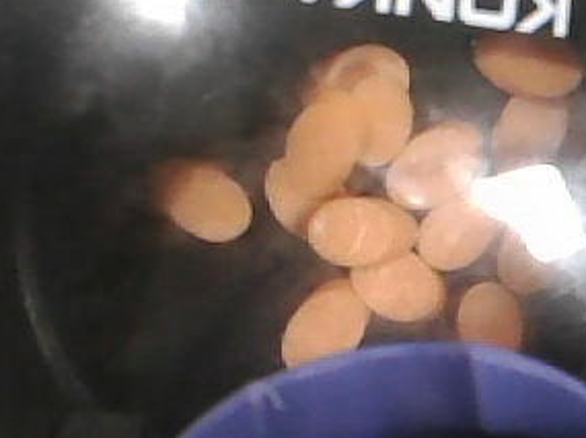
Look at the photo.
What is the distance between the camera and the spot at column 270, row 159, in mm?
Approximately 244 millimeters.

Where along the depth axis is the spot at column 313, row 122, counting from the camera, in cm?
Approximately 23.6 centimeters.

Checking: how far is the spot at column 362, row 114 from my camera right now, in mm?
Roughly 236 millimeters from the viewpoint.

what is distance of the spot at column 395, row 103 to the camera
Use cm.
23.7 centimeters or so.

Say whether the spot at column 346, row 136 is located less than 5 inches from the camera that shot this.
no

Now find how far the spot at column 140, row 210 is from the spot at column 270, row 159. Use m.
Just about 0.032 meters.

